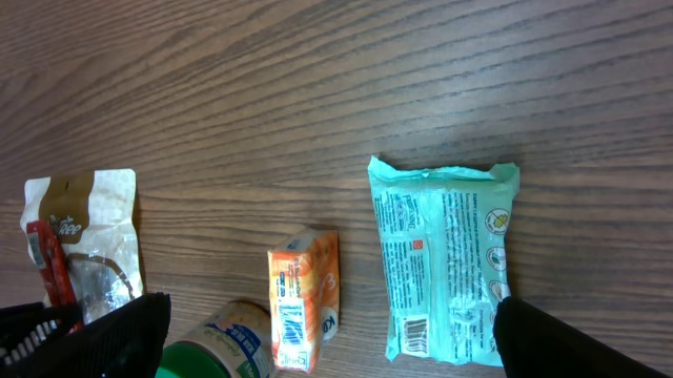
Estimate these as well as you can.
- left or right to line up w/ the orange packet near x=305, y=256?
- left
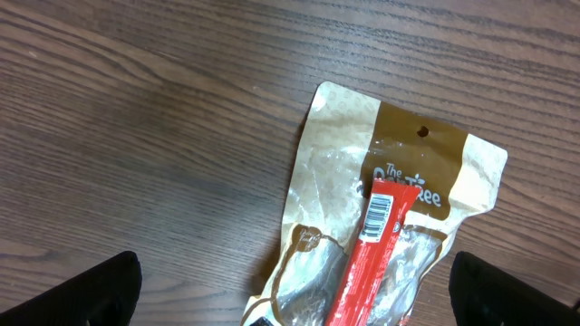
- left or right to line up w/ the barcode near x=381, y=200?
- right
